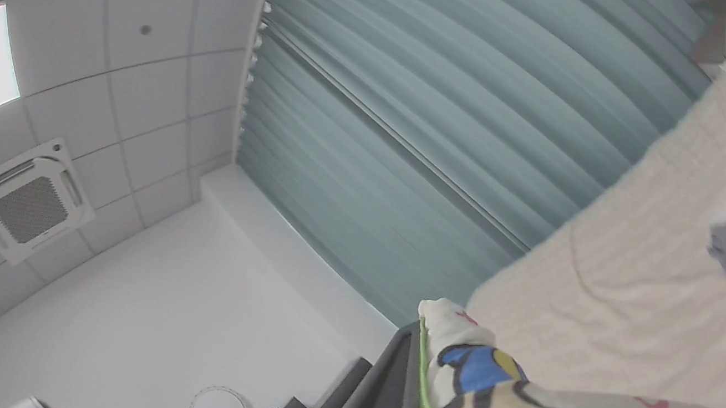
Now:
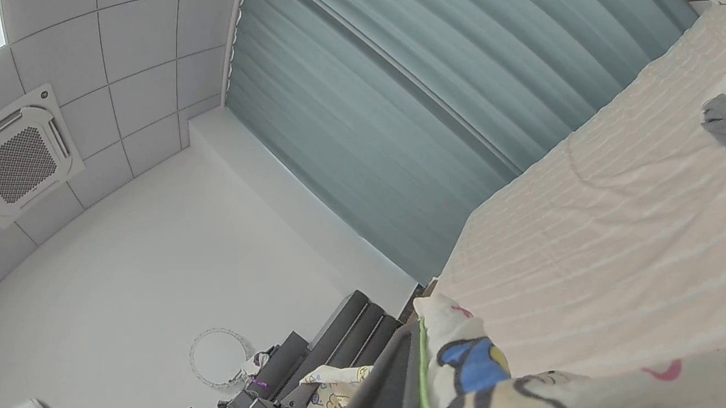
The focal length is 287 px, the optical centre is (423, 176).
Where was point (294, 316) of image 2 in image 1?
[296, 380]
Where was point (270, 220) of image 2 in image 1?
[276, 281]
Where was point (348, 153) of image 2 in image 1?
[353, 220]
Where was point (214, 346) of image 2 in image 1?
[215, 404]
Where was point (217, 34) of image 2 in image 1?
[227, 96]
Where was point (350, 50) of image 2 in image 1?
[353, 122]
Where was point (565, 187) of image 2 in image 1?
[565, 287]
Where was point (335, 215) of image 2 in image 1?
[341, 279]
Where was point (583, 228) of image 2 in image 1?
[576, 346]
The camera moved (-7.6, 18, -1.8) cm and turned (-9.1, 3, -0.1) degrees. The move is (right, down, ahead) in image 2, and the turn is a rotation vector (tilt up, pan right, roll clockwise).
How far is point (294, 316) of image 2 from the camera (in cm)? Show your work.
In image 1: (296, 380)
Lens distortion: too large to triangulate
Depth by eye ≈ 231.8 cm
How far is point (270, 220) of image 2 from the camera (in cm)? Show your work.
In image 1: (276, 281)
Lens distortion: too large to triangulate
Depth by eye ≈ 250.9 cm
